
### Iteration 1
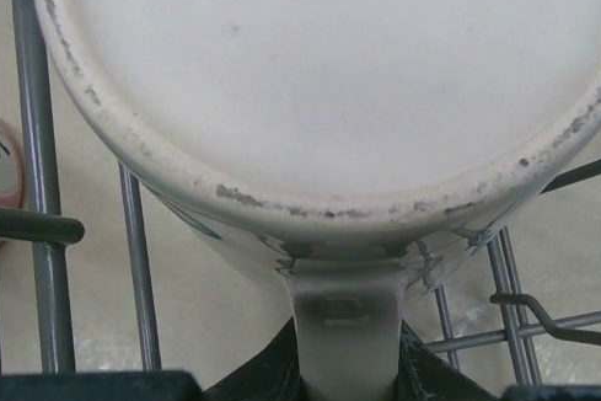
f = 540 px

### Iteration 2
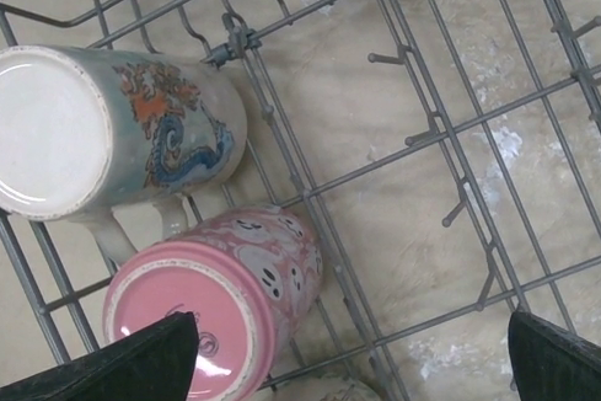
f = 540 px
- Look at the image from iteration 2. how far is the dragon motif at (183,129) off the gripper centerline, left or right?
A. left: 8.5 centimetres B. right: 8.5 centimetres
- A. left: 8.5 centimetres
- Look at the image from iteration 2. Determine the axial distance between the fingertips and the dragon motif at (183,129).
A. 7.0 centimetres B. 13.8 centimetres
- B. 13.8 centimetres
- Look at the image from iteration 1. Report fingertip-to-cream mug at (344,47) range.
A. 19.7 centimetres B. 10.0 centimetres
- B. 10.0 centimetres
